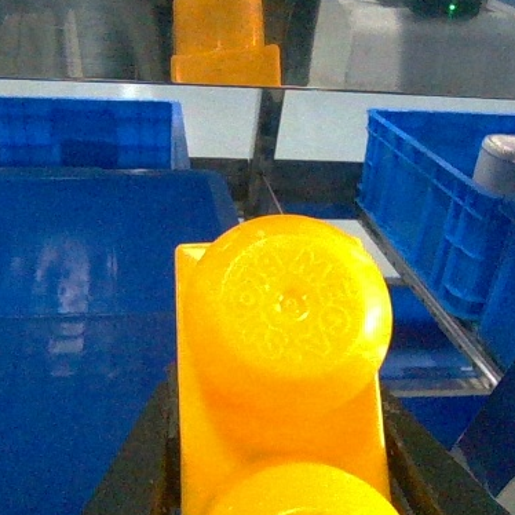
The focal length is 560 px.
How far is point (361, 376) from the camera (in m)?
0.070
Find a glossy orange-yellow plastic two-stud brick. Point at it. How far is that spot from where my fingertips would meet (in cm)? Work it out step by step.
Where the fingertips would meet: pixel (264, 403), depth ~ 10.0 cm
Glossy orange-yellow plastic two-stud brick: pixel (289, 514), depth ~ 6.4 cm
Forward = object depth - fingertip depth = 6.4 - 10.0 = -3.6 cm
Right of the fingertips ~ 0.0 cm
Down from the fingertips ~ 0.5 cm
Straight-line distance = sqrt(forward**2 + right**2 + down**2) = sqrt((-3.6)**2 + 0.0**2 + 0.5**2) = 3.6 cm
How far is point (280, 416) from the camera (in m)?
0.072
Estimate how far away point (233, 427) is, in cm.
7.4
